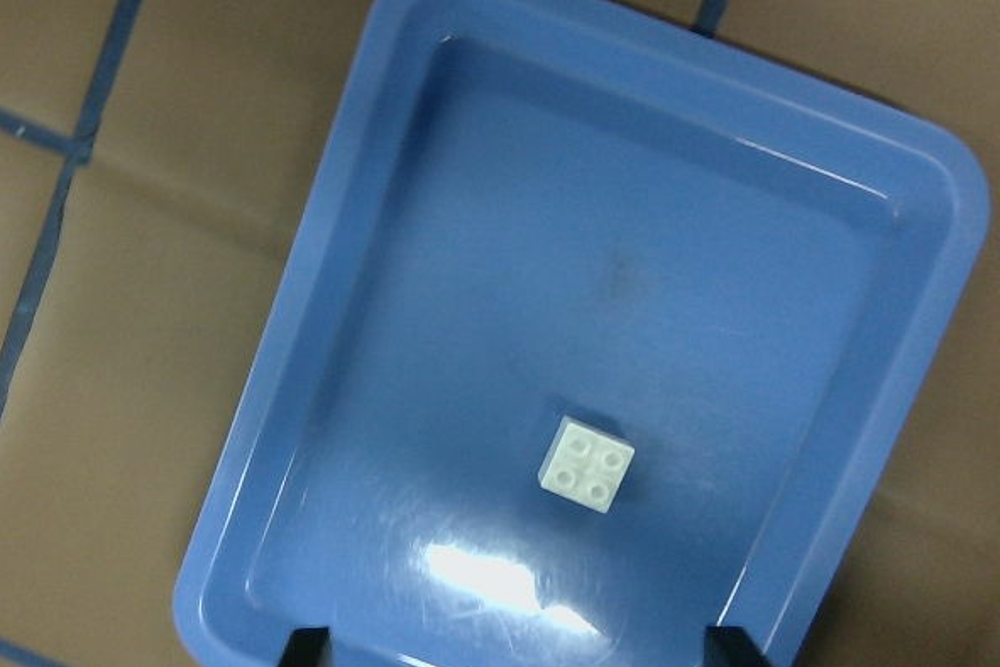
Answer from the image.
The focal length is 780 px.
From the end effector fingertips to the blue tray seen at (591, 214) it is 25 cm.
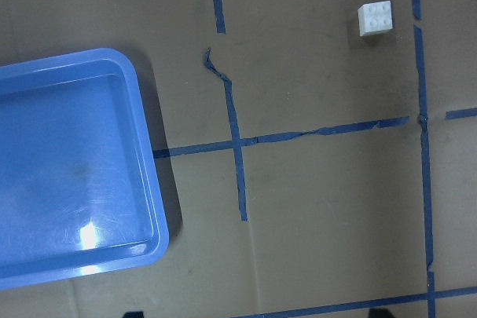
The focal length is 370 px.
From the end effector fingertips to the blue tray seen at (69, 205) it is 39 cm.
